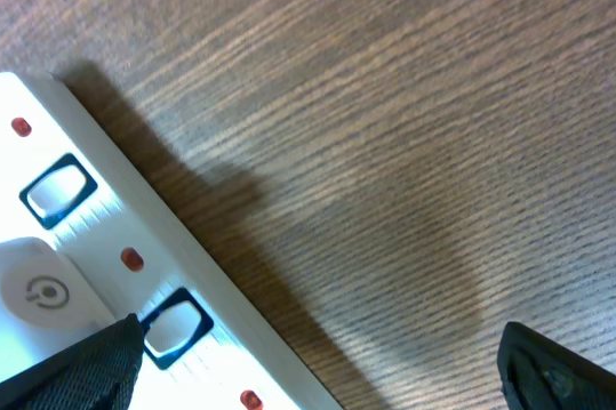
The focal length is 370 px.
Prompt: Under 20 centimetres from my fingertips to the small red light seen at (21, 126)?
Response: yes

